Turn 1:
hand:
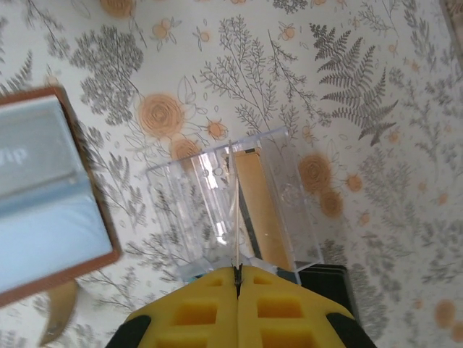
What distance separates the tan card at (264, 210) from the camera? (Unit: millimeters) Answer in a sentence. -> The depth of the tan card at (264, 210) is 200 mm.
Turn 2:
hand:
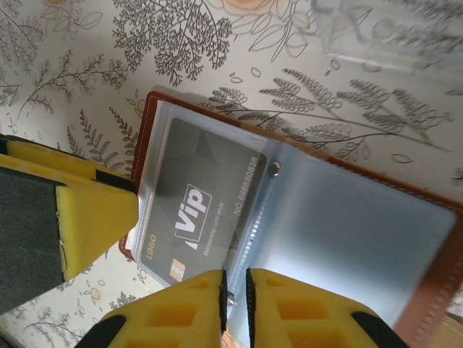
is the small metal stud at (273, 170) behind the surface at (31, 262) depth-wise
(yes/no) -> yes
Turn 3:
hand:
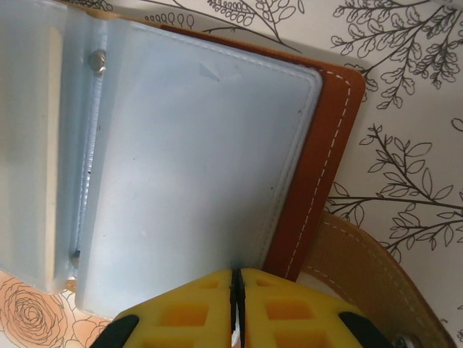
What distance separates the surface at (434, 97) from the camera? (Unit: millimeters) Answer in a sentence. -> Measured from the camera, the surface at (434, 97) is 76 mm away.
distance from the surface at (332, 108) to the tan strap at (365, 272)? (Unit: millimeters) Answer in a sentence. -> The real-world distance between the surface at (332, 108) and the tan strap at (365, 272) is approximately 48 mm.
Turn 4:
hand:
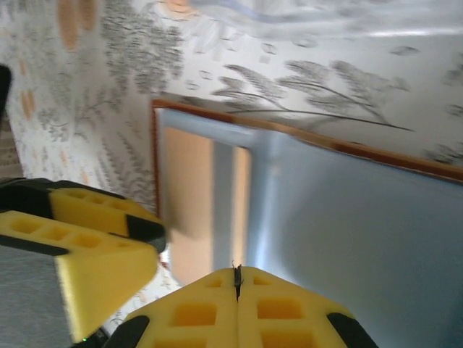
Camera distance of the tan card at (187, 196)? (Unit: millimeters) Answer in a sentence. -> The estimated depth of the tan card at (187, 196) from the camera is 134 mm.
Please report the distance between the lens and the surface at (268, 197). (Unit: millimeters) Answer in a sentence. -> From where the picture was taken, the surface at (268, 197) is about 105 mm away.
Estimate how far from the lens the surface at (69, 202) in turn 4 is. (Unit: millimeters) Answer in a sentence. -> Relative to the camera, the surface at (69, 202) in turn 4 sits at a depth of 144 mm.
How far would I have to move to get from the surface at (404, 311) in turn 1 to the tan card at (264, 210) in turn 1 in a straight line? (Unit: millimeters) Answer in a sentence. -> From the surface at (404, 311) in turn 1 to the tan card at (264, 210) in turn 1 it is 296 mm.
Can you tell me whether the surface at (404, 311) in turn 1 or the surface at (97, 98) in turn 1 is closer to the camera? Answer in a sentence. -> Between the surface at (404, 311) in turn 1 and the surface at (97, 98) in turn 1, the one more in the foreground is the surface at (97, 98) in turn 1.
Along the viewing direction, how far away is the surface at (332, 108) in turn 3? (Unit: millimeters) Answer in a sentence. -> The distance from the camera to the surface at (332, 108) in turn 3 is 77 mm.
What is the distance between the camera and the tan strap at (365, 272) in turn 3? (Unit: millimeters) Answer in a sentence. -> Along the camera's viewing axis, the tan strap at (365, 272) in turn 3 is 82 mm out.
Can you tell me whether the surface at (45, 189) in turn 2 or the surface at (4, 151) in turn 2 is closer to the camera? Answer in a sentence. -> Looking at the surface at (45, 189) in turn 2 and the surface at (4, 151) in turn 2, what sits nearer the lens is the surface at (45, 189) in turn 2.
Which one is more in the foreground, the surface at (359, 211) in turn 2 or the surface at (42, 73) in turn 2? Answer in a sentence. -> Out of the surface at (359, 211) in turn 2 and the surface at (42, 73) in turn 2, closest to the camera is the surface at (359, 211) in turn 2.
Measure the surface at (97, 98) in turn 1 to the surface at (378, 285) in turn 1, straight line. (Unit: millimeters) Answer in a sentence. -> As the crow flies, the surface at (97, 98) in turn 1 to the surface at (378, 285) in turn 1 is 374 mm.
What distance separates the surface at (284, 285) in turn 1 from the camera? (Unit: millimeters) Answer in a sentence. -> The camera's distance to the surface at (284, 285) in turn 1 comes out to 76 mm.
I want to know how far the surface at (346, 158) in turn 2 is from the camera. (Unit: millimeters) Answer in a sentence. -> The surface at (346, 158) in turn 2 appears at a camera distance of 115 mm.
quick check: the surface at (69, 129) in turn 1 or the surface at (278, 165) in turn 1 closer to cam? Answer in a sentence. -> In the depth comparison of the surface at (69, 129) in turn 1 and the surface at (278, 165) in turn 1, the closer one is the surface at (69, 129) in turn 1.
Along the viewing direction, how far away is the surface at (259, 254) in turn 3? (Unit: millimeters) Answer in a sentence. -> From the lens, the surface at (259, 254) in turn 3 is about 88 mm away.
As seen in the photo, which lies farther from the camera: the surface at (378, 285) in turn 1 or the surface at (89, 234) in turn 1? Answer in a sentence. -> Between the surface at (89, 234) in turn 1 and the surface at (378, 285) in turn 1, the one that lies farther from the camera is the surface at (378, 285) in turn 1.
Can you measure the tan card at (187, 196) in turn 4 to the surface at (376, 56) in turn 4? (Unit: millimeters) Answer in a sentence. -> A straight line from the tan card at (187, 196) in turn 4 to the surface at (376, 56) in turn 4 would be 94 mm long.
